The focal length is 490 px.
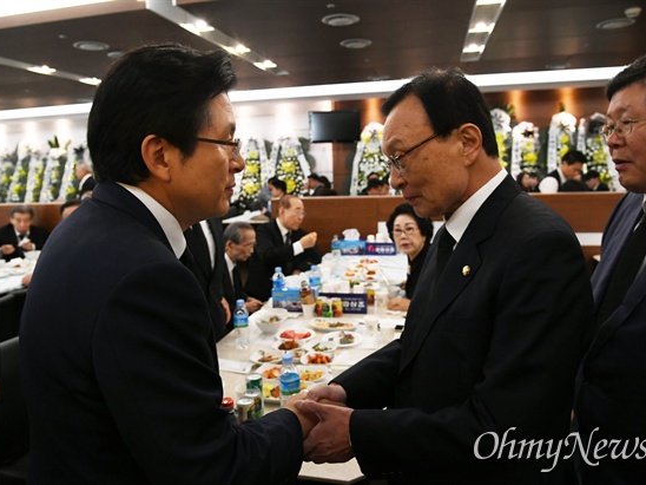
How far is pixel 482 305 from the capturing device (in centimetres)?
114

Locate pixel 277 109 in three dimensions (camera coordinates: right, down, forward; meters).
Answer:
(-1.15, -3.38, 12.53)

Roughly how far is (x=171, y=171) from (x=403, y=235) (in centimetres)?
283

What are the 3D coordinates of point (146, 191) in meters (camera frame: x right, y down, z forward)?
(-0.38, -0.11, 1.07)

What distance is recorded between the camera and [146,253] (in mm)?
906

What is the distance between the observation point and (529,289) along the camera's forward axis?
107cm

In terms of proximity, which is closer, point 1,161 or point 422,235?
point 422,235

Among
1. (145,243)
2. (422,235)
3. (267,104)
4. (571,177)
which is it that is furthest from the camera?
(267,104)

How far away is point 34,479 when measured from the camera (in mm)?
1015

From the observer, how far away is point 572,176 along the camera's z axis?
311 inches

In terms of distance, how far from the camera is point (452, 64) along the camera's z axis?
8049 millimetres

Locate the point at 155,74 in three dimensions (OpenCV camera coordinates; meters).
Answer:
(-0.34, -0.34, 1.01)

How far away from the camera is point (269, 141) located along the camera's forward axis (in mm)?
12853

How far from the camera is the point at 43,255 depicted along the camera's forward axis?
102cm

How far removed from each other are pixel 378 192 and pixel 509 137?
4779 mm

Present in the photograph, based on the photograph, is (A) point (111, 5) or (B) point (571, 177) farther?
(B) point (571, 177)

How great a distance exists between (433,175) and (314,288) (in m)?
2.17

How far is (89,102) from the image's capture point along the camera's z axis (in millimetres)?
11645

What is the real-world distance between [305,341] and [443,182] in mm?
1621

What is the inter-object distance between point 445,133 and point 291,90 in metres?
11.2

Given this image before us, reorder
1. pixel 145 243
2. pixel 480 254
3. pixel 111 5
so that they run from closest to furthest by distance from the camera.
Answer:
pixel 145 243 < pixel 480 254 < pixel 111 5

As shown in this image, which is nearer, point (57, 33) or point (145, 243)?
point (145, 243)

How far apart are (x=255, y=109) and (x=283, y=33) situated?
6.87 metres
